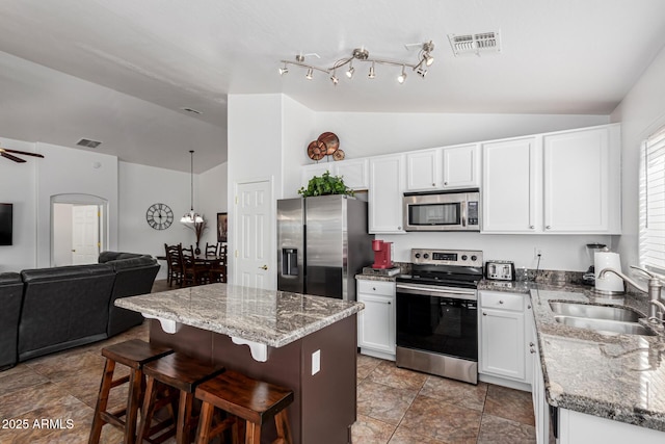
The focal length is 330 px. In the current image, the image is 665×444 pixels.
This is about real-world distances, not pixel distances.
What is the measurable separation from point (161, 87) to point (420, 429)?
4.95m

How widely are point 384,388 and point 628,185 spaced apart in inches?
101

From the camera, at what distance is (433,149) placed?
3.51 metres

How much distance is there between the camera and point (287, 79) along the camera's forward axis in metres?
3.63

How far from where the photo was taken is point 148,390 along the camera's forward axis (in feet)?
6.48

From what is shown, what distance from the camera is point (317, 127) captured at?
4.72 metres

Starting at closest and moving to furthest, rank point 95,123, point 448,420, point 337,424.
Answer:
point 337,424
point 448,420
point 95,123

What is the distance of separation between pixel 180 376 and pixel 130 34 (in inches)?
118

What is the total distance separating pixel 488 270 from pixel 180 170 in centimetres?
804

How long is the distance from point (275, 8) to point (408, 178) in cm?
209

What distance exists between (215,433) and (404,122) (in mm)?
3646

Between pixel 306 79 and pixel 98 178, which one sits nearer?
pixel 306 79

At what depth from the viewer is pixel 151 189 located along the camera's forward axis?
8273mm

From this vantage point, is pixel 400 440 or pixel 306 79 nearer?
pixel 400 440

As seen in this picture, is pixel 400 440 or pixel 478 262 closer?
pixel 400 440

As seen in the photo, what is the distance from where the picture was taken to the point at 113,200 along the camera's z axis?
7320mm

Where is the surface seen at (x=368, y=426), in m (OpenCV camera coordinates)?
(0.26, 1.48, 2.42)

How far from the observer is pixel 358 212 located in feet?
12.5

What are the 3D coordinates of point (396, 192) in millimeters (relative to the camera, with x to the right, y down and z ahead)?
(715, -326, 3746)

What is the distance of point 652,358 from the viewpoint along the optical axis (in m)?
1.34

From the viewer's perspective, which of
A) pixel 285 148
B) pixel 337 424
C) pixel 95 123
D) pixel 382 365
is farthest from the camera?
pixel 95 123

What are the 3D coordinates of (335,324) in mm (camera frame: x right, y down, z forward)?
(16, 633, 2059)

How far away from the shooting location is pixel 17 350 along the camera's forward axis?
3.45 m
